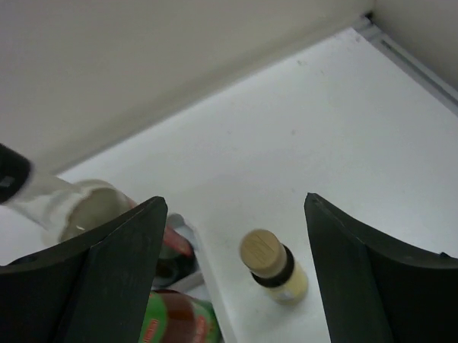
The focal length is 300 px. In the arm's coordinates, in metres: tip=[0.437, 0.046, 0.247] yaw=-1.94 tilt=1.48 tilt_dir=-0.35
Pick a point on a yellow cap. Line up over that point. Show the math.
Yellow cap: at (262, 253)
Where the gripper would land: (265, 245)
Offset right in the picture ≈ -0.001 m
Offset up in the picture ≈ -0.005 m
Picture right, in the arm's axes = (cos(yaw), sin(yaw)) = (cos(-1.94), sin(-1.94)) = (-0.361, -0.933)
Picture up, in the arm's axes = (-sin(yaw), cos(yaw)) = (0.933, -0.361)
Move = offset right × picture right + offset up × picture up = -0.001 × (-0.361, -0.933) + (-0.005) × (0.933, -0.361) = (-0.004, 0.003) m
Goal = tip + move = (0.437, 0.046) + (-0.004, 0.003) = (0.433, 0.049) m
Length of the move = √((-0.004)² + 0.003²) = 0.005 m
Lined up before the move (within 0.02 m)? 0.005 < 0.02, so yes
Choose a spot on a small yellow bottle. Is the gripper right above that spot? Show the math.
Small yellow bottle: at (276, 271)
Where the gripper would land: (265, 245)
Offset right in the picture ≈ 0.004 m
Offset up in the picture ≈ -0.012 m
Picture right, in the arm's axes = (cos(yaw), sin(yaw)) = (cos(-1.94), sin(-1.94)) = (-0.361, -0.933)
Picture up, in the arm's axes = (-sin(yaw), cos(yaw)) = (0.933, -0.361)
Move = offset right × picture right + offset up × picture up = 0.004 × (-0.361, -0.933) + (-0.012) × (0.933, -0.361) = (-0.013, 0.001) m
Goal = tip + move = (0.437, 0.046) + (-0.013, 0.001) = (0.424, 0.047) m
Length of the move = √((-0.013)² + 0.001²) = 0.013 m
Lined up (within 0.02 m)? 0.013 < 0.02, so yes
